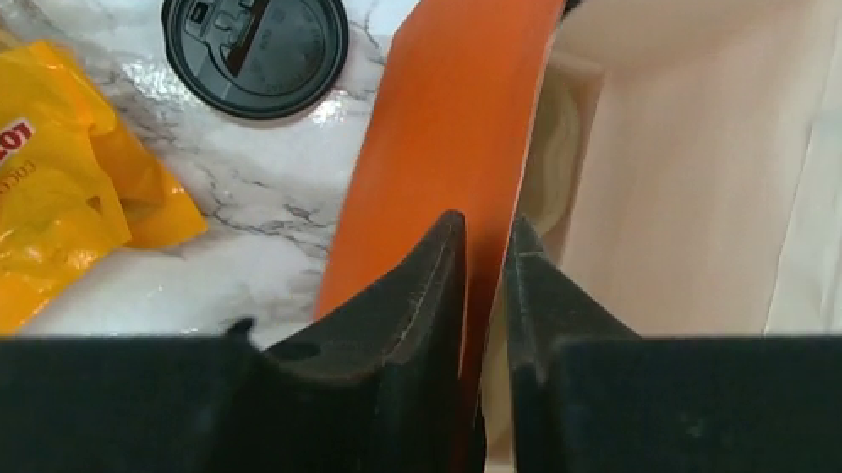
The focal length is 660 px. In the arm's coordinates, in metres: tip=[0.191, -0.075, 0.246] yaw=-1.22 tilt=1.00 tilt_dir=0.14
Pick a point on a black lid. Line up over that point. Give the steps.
Black lid: at (256, 19)
Where the gripper would land: (373, 215)
Offset right in the picture ~ -0.065 m
Offset up in the picture ~ 0.106 m
Picture right, in the arm's axes = (cos(yaw), sin(yaw)) = (cos(-1.22), sin(-1.22)) = (0.344, -0.939)
Picture up, in the arm's axes = (-sin(yaw), cos(yaw)) = (0.939, 0.344)
Move = offset right * picture right + offset up * picture up = -0.065 * (0.344, -0.939) + 0.106 * (0.939, 0.344) = (0.077, 0.097) m
Target = tip + move = (0.191, -0.075) + (0.077, 0.097) = (0.268, 0.022) m
Length of the move = sqrt(0.077**2 + 0.097**2) = 0.124 m
Lined up before the move (within 0.02 m)? 0.124 >= 0.02, so no
